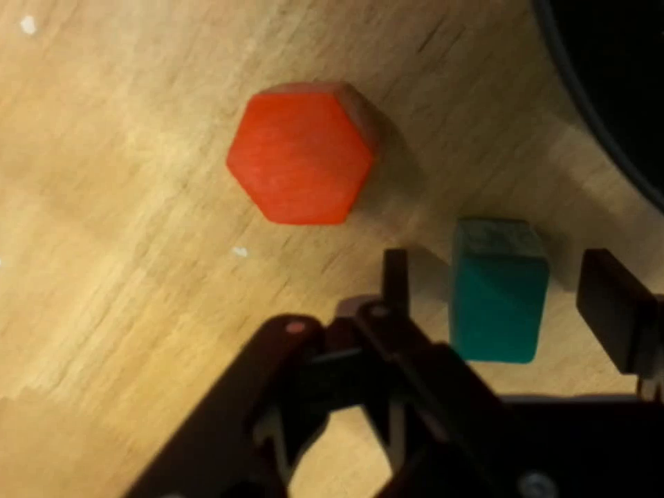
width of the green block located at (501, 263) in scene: 2.6 cm
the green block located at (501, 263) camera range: 13.9 cm
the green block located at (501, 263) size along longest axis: 4.4 cm
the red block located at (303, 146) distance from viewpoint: 12.7 cm
